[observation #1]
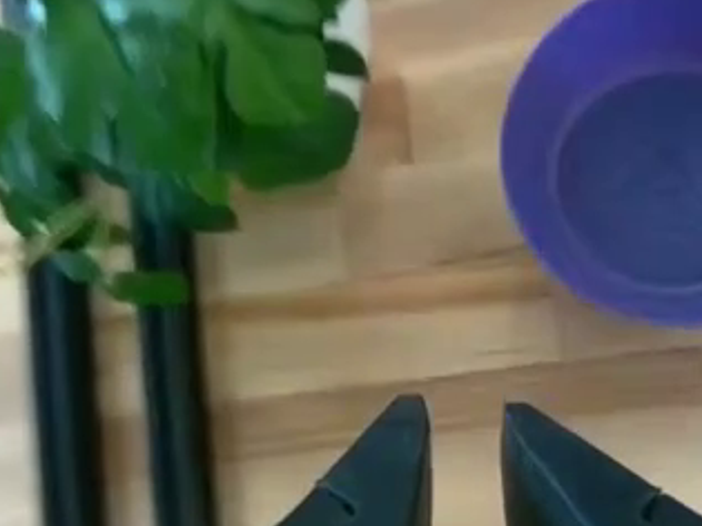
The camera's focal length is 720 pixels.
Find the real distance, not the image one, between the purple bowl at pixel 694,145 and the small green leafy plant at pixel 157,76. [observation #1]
Roughly 192 mm.
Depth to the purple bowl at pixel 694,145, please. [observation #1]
It's roughly 262 mm from the lens.
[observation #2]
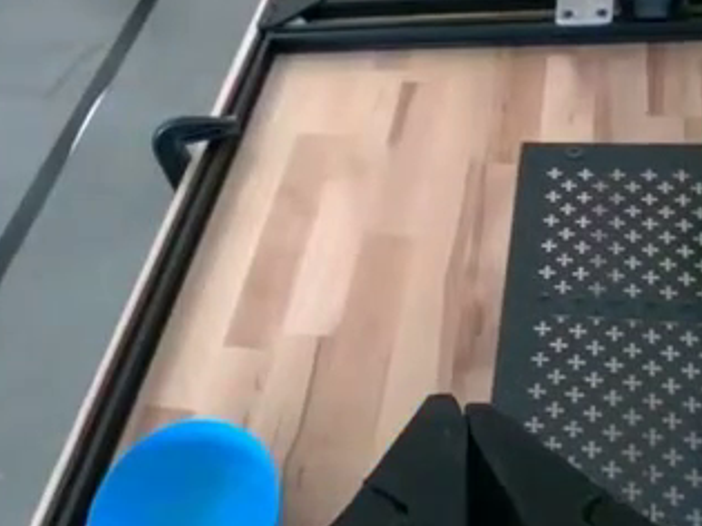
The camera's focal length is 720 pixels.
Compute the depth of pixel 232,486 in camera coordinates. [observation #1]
It's about 303 mm away.
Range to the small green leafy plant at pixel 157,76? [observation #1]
Roughly 188 mm.
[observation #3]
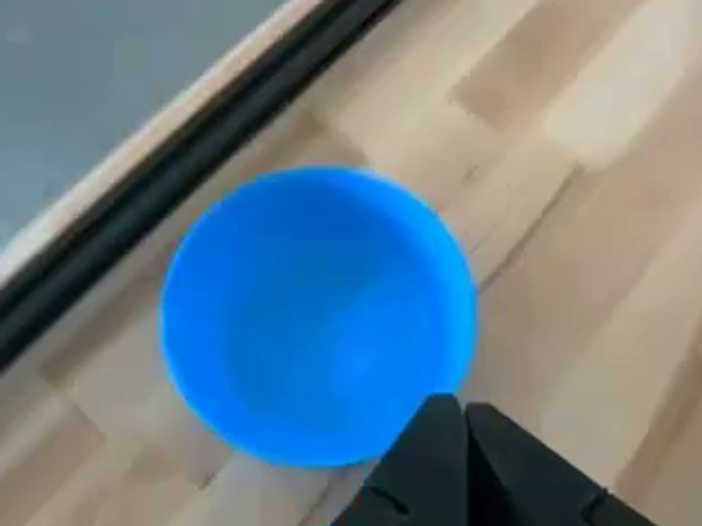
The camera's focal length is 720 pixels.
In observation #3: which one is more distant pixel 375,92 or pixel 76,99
Pixel 76,99, I'd say.
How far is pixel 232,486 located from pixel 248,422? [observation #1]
I get 28 mm.
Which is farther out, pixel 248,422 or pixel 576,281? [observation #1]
Farther: pixel 248,422
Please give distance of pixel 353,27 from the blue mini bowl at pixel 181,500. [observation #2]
Around 474 mm.
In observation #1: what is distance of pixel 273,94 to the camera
Maybe 185 mm.
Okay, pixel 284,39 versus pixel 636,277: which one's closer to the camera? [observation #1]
Looks like pixel 284,39.
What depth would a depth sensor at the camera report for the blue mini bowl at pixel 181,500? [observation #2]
Looks like 471 mm.
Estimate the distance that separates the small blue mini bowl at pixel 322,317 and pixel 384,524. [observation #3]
The distance is about 258 mm.
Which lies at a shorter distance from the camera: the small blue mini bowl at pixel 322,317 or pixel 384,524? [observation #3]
The closer one is pixel 384,524.
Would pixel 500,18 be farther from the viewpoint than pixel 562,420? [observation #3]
yes
